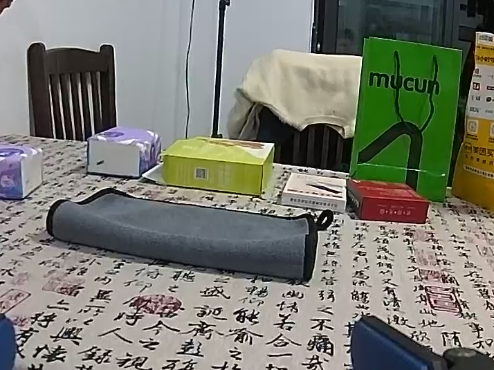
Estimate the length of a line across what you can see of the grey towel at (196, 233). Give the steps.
True span ≈ 28.9 cm
Opposite edges: (47, 218), (316, 246)
Span in pixels = √((316 − 47)² + (246 − 218)²) = 270 px
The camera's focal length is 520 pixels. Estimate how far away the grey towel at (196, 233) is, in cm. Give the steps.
Depth = focal length × true span ÷ span in pixels = 520 × 28.9 ÷ 270 = 55.7 cm
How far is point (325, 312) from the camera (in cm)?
43.5
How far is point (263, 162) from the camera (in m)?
0.80
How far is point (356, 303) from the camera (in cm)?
45.4
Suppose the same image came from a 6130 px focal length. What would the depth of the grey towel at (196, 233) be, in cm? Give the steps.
Depth = focal length × true span ÷ span in pixels = 6130 × 28.9 ÷ 270 = 656.1 cm
